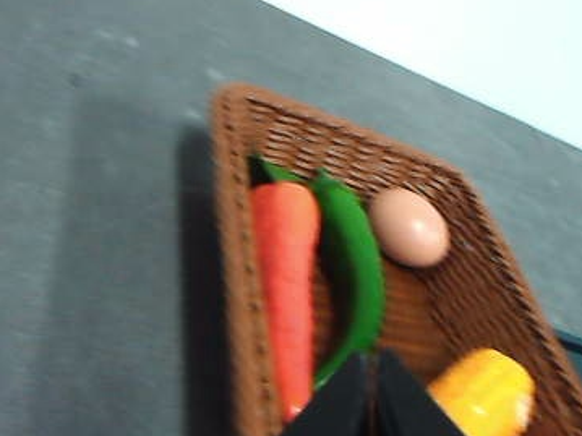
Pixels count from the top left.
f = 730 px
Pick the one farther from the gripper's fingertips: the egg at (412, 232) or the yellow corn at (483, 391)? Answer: The egg.
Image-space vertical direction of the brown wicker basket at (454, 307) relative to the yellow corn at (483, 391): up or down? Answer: Up.
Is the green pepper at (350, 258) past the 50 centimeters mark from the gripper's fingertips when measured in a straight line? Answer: No.
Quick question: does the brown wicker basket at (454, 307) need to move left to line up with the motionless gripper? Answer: Yes.
